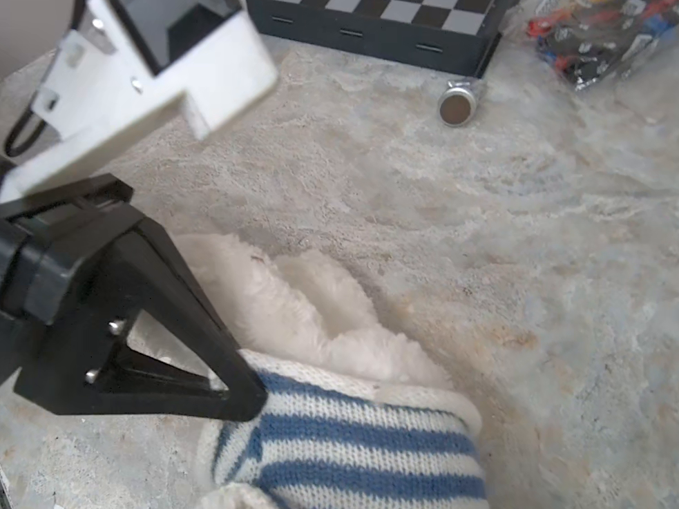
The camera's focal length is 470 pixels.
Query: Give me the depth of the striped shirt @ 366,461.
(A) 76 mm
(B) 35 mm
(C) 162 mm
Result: (C)
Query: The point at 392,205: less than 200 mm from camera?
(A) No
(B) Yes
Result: (A)
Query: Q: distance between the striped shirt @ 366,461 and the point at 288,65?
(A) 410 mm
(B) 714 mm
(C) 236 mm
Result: (A)
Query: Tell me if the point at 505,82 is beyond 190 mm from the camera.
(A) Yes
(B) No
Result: (A)
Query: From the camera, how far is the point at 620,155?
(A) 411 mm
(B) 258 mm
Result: (A)
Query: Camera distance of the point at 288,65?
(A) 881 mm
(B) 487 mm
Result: (B)
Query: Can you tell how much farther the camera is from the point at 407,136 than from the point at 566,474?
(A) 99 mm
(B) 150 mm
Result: (B)
